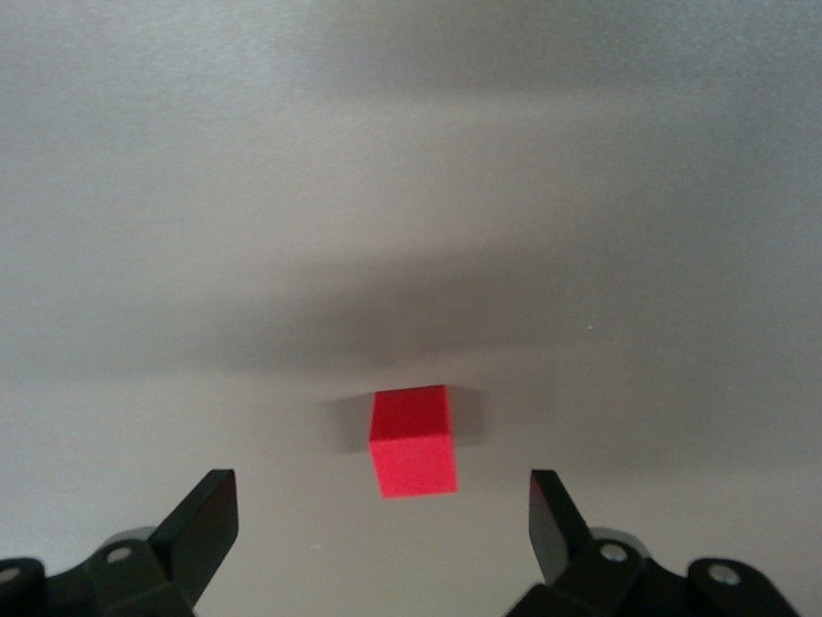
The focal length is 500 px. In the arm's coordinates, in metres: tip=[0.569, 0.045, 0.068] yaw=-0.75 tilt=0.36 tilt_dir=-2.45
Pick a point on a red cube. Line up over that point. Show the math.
Red cube: pixel (414, 442)
Where the gripper would land: (398, 384)
Error right in the image ~ 0.008 m
Error up in the image ~ -0.007 m
Image right, in the arm's axes = (cos(yaw), sin(yaw)) = (cos(-0.75), sin(-0.75)) = (0.732, -0.682)
Image up, in the arm's axes = (-sin(yaw), cos(yaw)) = (0.682, 0.732)
Move = error right * image right + error up * image up = 0.008 * (0.732, -0.682) + (-0.007) * (0.682, 0.732) = (0.001, -0.011) m
New position = tip + move = (0.569, 0.045) + (0.001, -0.011) = (0.570, 0.034) m
Distance to move = sqrt(0.001**2 + (-0.011)**2) = 0.011 m
Already lined up (within 0.02 m)? 0.011 < 0.02, so yes
